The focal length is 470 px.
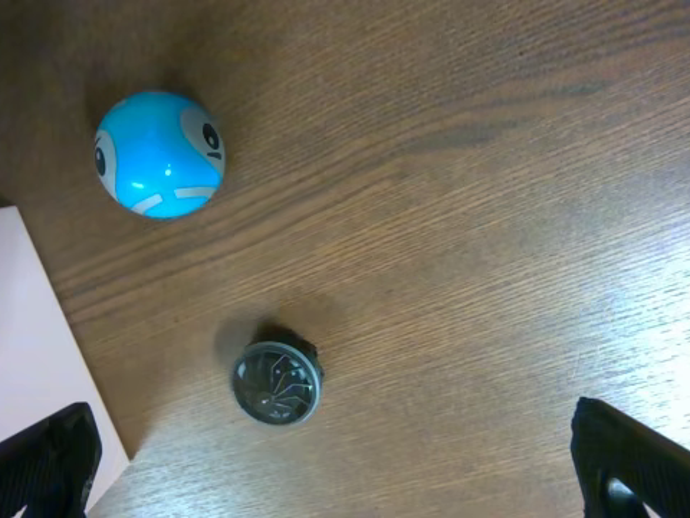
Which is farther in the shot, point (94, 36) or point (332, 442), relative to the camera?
point (332, 442)

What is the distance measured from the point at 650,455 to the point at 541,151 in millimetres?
187

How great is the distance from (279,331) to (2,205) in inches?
7.58

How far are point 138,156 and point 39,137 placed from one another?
0.377ft

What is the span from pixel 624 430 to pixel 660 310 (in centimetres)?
20.1

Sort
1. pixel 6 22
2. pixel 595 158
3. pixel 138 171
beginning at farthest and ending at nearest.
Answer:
pixel 6 22 > pixel 595 158 > pixel 138 171

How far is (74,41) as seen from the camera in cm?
25.0

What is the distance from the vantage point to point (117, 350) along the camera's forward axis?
0.968 ft

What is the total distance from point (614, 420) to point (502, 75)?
0.616 ft

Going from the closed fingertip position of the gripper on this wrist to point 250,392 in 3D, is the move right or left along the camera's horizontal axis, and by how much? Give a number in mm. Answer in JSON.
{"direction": "left", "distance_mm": 48}

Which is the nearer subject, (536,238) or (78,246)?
(536,238)

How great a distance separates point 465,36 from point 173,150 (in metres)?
0.15

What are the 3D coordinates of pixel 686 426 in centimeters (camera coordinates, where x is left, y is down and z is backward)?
(-18.4, 9.0, -25.9)

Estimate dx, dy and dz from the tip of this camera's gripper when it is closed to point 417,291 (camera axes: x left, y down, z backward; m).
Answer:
(-0.045, -0.017, -0.165)

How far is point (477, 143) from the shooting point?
0.777ft

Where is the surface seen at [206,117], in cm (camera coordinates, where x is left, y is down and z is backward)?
(6.8, -6.9, -22.3)

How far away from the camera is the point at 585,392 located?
0.26 meters

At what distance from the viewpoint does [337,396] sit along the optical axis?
0.28m

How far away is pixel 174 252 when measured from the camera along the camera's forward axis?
27.3cm

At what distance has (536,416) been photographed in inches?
10.58

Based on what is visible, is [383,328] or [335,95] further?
[383,328]

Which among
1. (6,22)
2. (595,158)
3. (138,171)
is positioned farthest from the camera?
(6,22)

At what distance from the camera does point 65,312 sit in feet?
0.96

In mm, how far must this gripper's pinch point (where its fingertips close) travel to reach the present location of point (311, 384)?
167

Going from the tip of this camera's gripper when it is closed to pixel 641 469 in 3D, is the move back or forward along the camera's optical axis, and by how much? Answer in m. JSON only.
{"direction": "back", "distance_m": 0.019}

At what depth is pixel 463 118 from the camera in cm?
23.5

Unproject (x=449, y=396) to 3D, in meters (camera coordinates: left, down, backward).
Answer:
(-0.060, 0.079, -0.273)
